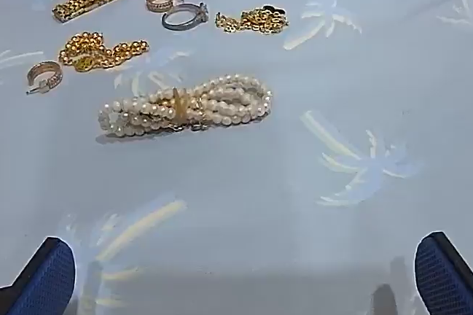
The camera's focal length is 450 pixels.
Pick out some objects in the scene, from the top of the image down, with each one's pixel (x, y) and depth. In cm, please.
gold chain: [266, 19], 23.2 cm
gold chain: [84, 51], 21.7 cm
pearl necklace: [234, 99], 18.5 cm

